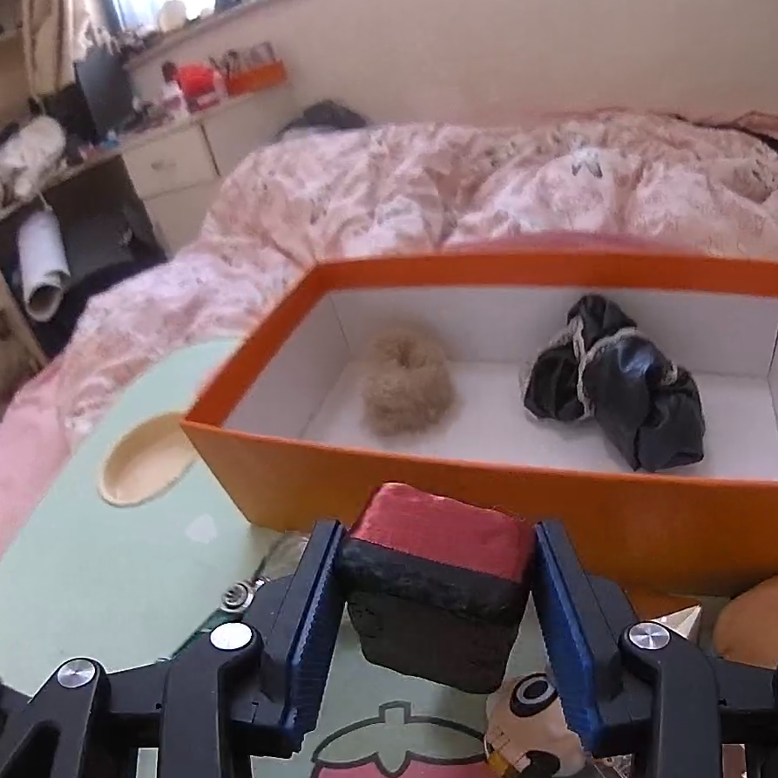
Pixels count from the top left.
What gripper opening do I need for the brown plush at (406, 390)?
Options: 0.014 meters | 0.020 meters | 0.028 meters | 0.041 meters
0.041 meters
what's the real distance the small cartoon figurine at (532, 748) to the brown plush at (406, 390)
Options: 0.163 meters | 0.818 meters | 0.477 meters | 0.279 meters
0.163 meters
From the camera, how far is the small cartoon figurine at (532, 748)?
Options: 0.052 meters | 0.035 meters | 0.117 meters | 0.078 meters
0.117 meters
